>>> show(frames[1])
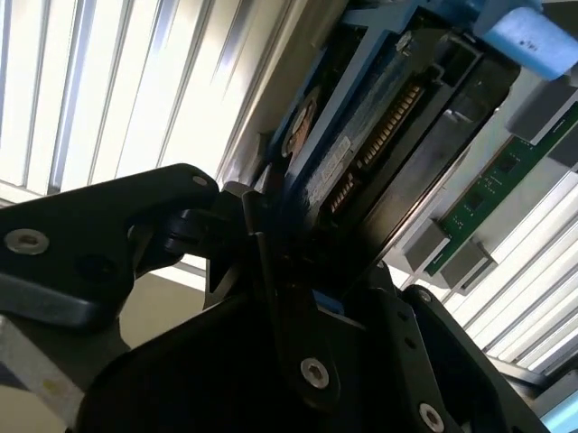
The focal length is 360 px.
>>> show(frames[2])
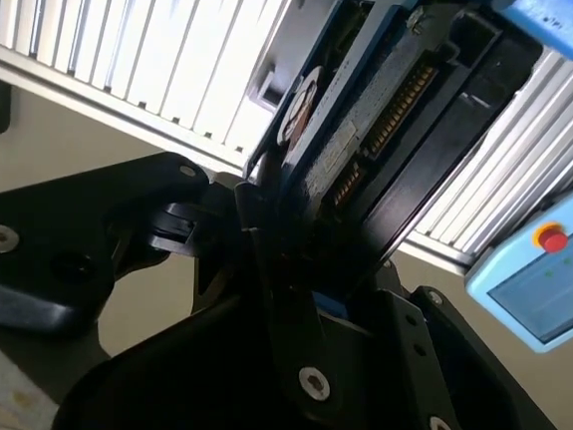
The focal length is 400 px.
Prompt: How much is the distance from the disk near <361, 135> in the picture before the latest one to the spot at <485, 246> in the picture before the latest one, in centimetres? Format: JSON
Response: {"estimate_cm": 21.2}

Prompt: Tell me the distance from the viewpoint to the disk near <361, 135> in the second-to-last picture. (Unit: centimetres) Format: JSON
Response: {"estimate_cm": 10.2}

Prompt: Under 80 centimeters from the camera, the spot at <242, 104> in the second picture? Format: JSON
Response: {"estimate": true}

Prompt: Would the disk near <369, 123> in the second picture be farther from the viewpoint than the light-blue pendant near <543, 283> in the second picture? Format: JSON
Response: {"estimate": false}

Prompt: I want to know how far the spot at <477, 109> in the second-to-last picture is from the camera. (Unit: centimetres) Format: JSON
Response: {"estimate_cm": 8.4}

